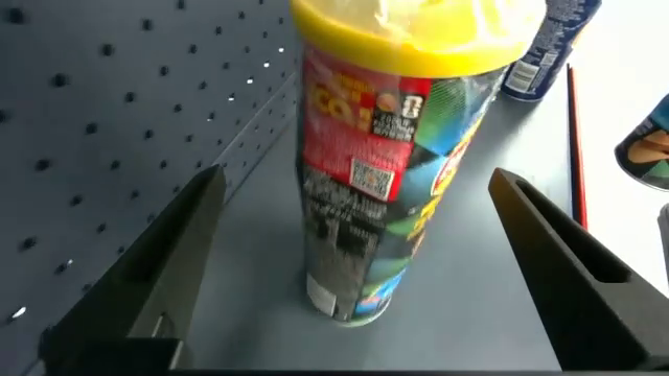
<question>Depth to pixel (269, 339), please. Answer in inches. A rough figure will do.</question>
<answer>9 inches</answer>
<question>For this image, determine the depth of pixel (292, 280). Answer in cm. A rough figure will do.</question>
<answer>25 centimeters</answer>
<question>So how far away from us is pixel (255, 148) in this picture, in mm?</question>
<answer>308 millimeters</answer>
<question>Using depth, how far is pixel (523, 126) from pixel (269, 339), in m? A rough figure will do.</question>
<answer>0.33 meters</answer>
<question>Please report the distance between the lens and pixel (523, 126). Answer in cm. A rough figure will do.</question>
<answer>36 centimeters</answer>
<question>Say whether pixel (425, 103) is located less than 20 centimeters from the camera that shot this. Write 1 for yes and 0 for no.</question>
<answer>1</answer>
